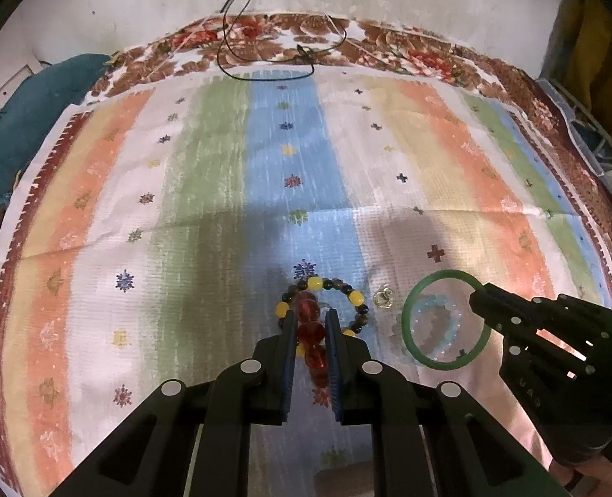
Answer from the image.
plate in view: No
floral brown-and-red cloth in frame: Yes
camera-nearest of the spot at (493, 161) and the striped cloth at (181, 189): The striped cloth at (181, 189)
